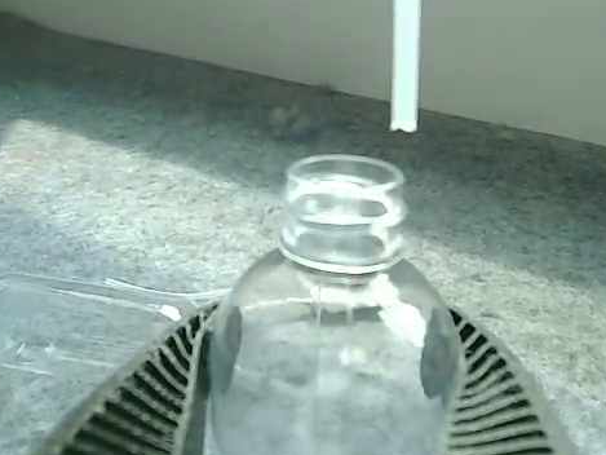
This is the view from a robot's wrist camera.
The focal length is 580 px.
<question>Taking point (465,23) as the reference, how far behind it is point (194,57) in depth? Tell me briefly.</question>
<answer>Around 145 millimeters, I think.</answer>
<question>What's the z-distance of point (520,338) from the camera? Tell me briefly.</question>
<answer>I'd say 283 millimeters.</answer>
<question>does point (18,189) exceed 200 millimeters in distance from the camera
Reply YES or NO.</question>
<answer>YES.</answer>
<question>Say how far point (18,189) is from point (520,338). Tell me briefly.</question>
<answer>Roughly 323 millimeters.</answer>
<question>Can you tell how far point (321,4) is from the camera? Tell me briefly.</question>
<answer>That's 480 millimeters.</answer>
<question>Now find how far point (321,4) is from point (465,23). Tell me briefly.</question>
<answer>Straight line: 122 millimeters.</answer>
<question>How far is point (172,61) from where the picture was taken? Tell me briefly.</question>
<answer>The depth is 576 millimeters.</answer>
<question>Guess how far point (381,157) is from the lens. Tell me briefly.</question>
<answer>Estimated at 420 millimeters.</answer>
